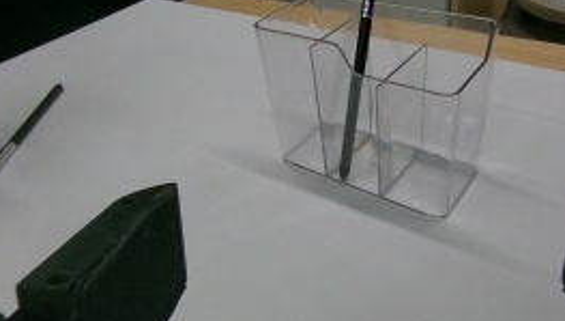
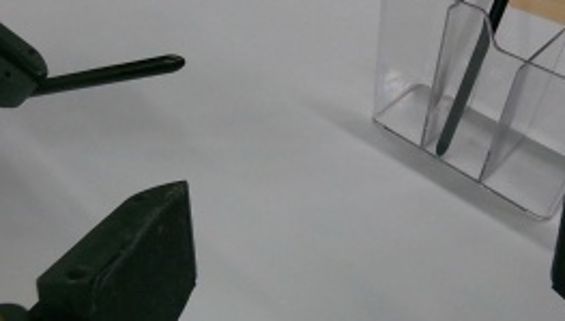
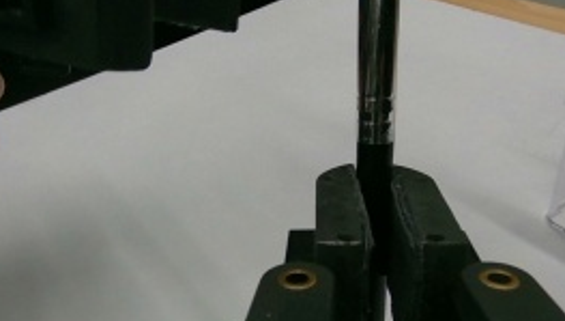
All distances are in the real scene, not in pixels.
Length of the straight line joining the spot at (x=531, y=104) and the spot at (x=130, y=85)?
roughly 34.7 centimeters

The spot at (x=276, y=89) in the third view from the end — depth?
roughly 29.7 centimeters

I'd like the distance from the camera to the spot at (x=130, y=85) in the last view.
roughly 45.2 centimeters

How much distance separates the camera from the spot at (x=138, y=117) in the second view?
roughly 32.6 centimeters

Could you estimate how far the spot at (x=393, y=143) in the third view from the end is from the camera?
roughly 25.5 centimeters

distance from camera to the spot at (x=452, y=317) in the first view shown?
roughly 21.7 centimeters

